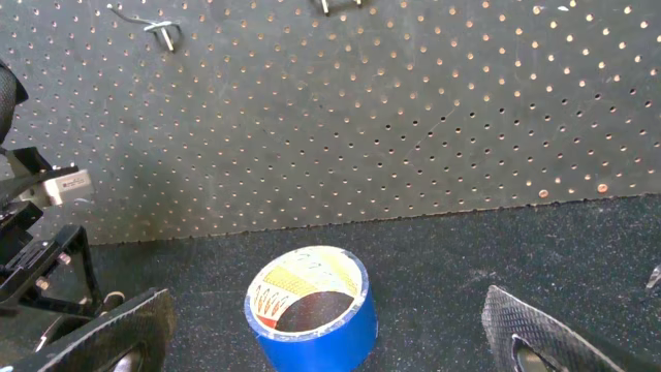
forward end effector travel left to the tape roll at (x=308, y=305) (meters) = 0.133
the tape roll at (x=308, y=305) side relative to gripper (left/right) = left
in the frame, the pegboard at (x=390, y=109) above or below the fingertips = above
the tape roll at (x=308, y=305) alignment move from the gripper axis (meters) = left: 0.020 and down: 0.150
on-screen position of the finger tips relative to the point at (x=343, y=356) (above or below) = above
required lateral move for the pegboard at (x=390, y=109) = right
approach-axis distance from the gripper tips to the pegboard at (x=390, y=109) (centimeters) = 24.4
